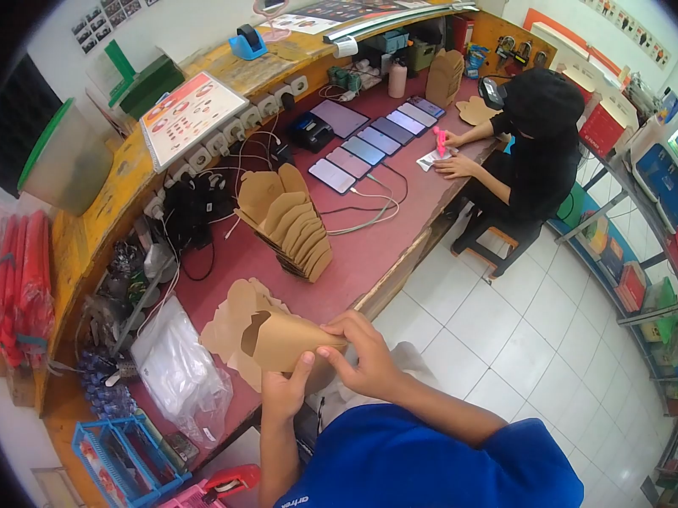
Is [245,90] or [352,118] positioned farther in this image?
[352,118]

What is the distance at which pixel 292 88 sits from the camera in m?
0.878

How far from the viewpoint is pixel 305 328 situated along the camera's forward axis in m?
0.331

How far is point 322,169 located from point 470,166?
49.4cm

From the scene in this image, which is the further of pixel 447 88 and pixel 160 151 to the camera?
pixel 447 88

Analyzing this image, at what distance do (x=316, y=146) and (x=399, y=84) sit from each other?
0.463m

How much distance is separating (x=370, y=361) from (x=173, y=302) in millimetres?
726

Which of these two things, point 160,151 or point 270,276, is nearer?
point 160,151

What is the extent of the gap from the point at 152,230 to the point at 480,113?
1370mm

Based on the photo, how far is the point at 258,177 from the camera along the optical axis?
0.459 m

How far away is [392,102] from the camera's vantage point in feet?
3.114

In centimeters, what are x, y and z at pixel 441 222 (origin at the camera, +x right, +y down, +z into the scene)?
(56.7, -17.8, 136.7)

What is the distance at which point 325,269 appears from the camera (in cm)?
73.8

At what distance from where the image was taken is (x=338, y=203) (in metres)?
0.803

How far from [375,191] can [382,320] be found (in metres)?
0.825

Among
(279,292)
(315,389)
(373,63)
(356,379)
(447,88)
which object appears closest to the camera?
(356,379)

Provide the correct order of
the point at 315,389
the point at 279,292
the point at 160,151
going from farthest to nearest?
the point at 279,292 → the point at 160,151 → the point at 315,389

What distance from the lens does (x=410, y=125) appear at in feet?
2.930

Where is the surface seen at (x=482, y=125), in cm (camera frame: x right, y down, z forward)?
(53.5, -50.2, 79.8)

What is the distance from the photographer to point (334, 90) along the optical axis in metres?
0.988

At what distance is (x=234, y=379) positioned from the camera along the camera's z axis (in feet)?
2.113

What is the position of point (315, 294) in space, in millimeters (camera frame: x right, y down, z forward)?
(-65, 112, 716)

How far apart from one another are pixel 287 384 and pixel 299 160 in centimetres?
72.7
